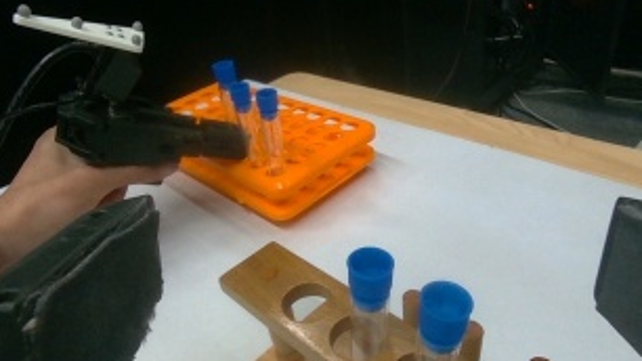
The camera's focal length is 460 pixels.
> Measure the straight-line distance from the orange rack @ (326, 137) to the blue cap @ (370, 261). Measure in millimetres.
About 257 millimeters
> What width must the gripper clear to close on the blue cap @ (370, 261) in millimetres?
About 14 millimeters
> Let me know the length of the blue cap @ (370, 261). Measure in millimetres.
About 21 millimeters
